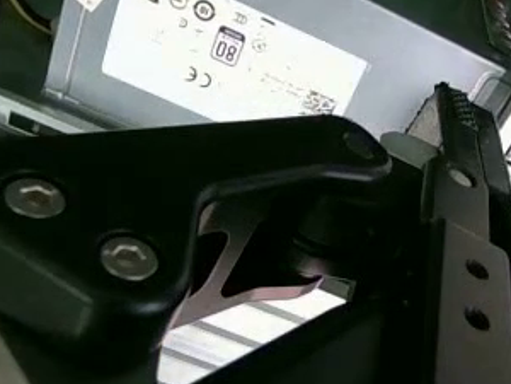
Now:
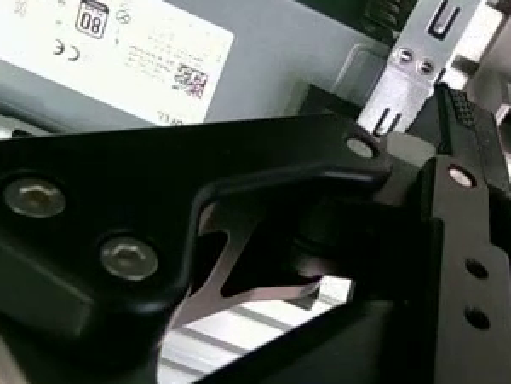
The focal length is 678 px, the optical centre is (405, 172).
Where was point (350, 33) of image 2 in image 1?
[480, 62]
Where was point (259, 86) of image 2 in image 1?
[387, 111]
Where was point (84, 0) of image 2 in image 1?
[221, 29]
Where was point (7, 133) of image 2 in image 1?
hidden
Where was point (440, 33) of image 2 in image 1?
out of view
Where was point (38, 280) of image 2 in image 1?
on the gripper
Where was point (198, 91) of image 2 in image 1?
hidden
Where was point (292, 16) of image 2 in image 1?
[426, 45]
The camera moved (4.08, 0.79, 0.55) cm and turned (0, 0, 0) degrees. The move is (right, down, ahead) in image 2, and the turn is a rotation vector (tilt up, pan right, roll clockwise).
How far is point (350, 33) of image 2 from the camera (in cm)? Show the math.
Same point in image 1: (480, 62)
Lens distortion: small
With the camera's turn undone = (480, 62) rotated by (0, 0, 0) degrees = (480, 62)
Parallax in x = 480 - 350 = 130 px
Pixels from centre = 480 - 405 = 75 px
Depth = (focal length × move right - pixels from centre × move ahead) / parallax = (678 × 4.08 - 75 × 0.55) / 130 = (2766.24 - 41.25) / 130 = 2724.99 / 130 = 21.0 cm
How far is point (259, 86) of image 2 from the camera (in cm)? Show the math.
Same point in image 1: (387, 111)
Lens distortion: small
With the camera's turn undone = (387, 111) rotated by (0, 0, 0) degrees = (387, 111)
Parallax in x = 387 - 259 = 128 px
Pixels from centre = 387 - 405 = -18 px
Depth = (focal length × move right - pixels from centre × move ahead) / parallax = (678 × 4.08 - (-18) × 0.55) / 128 = (2766.24 - (-9.9)) / 128 = 2776.14 / 128 = 21.7 cm
